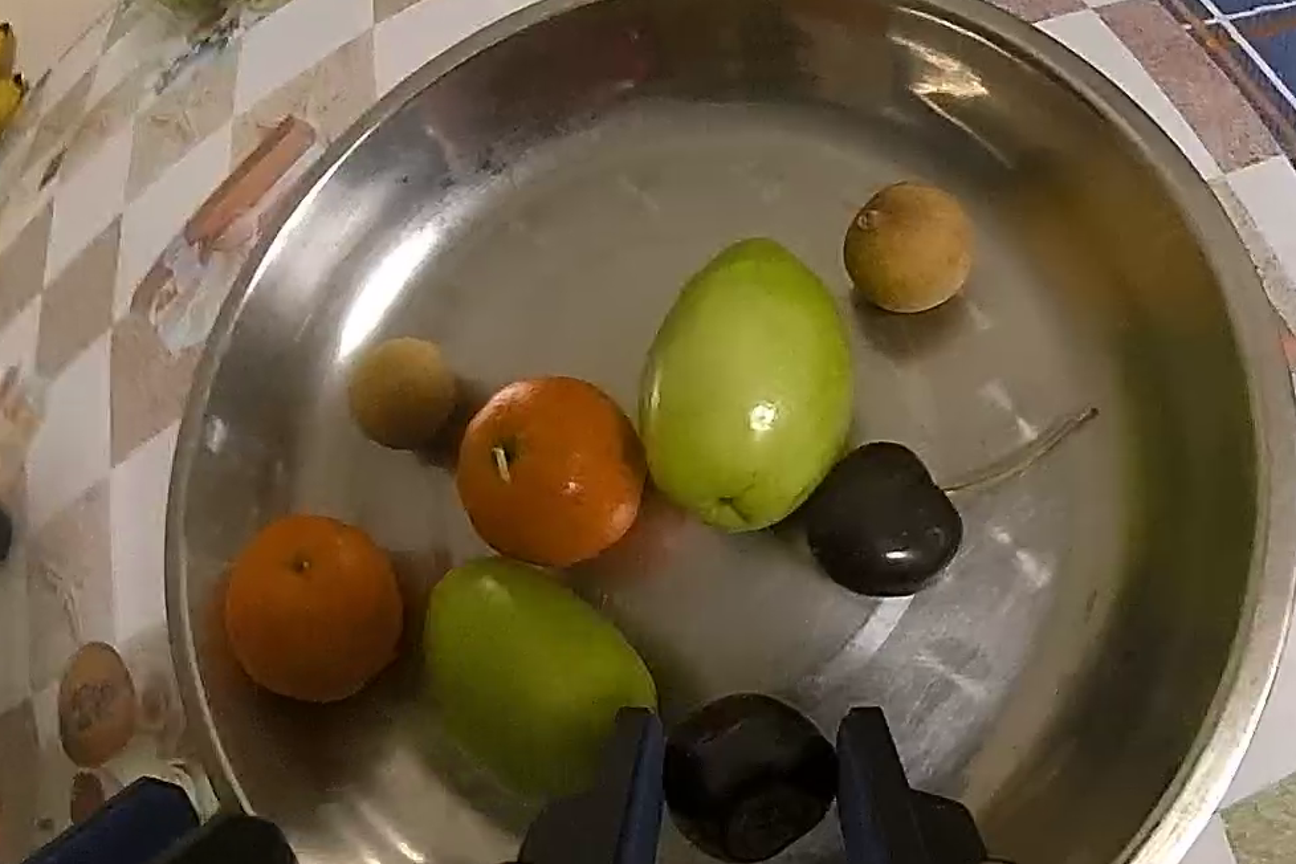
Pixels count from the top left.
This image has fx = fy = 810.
open gripper how much for the green fruit seen at column 744, row 394? Reply in plain English.
I'd estimate 3.7 centimeters.
How much is the distance from the dark fruit seen at column 752, row 770 to the steel bowl seen at column 530, row 196? Reply in plain English.
The distance is about 15.0 centimeters.
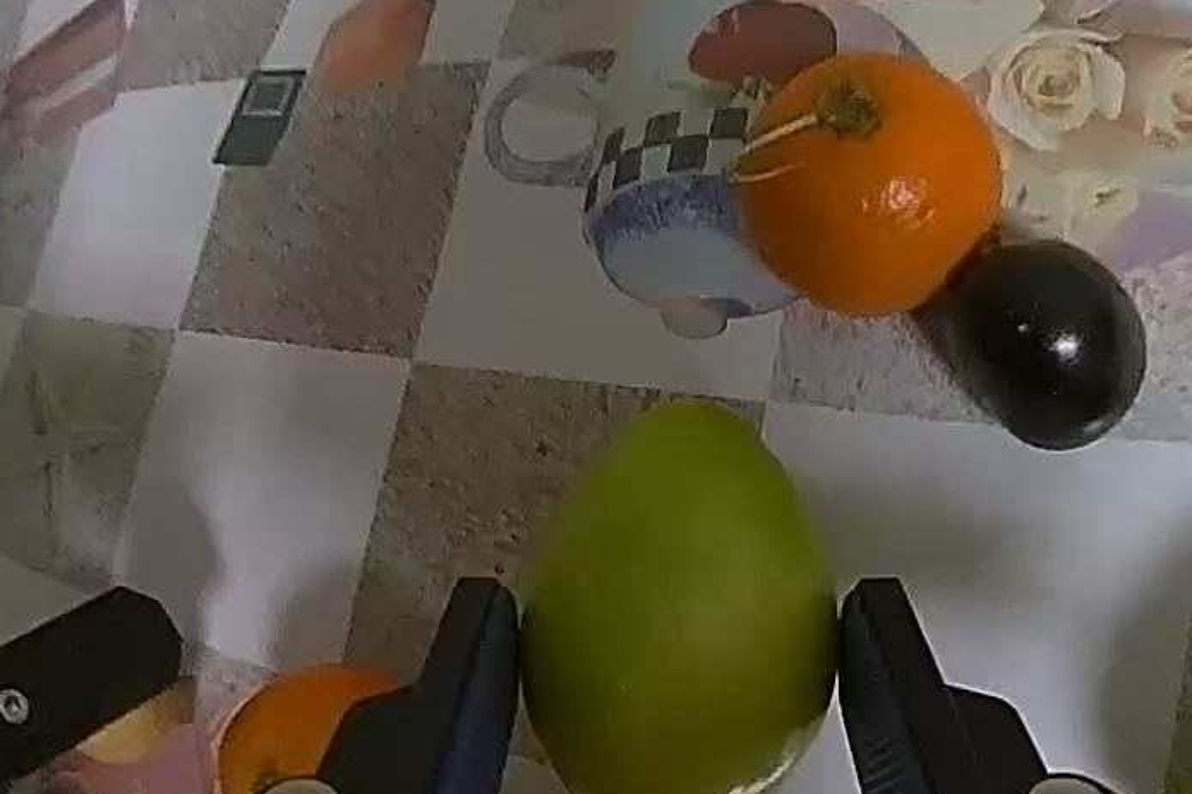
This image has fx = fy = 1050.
open gripper how much for the orange seen at column 866, row 177? Reply in plain English.
I'd estimate 3.4 centimeters.
How much is the distance from the green apple seen at column 676, row 633 to the orange seen at column 866, row 177? Reply in plain English.
The distance is about 6.2 centimeters.
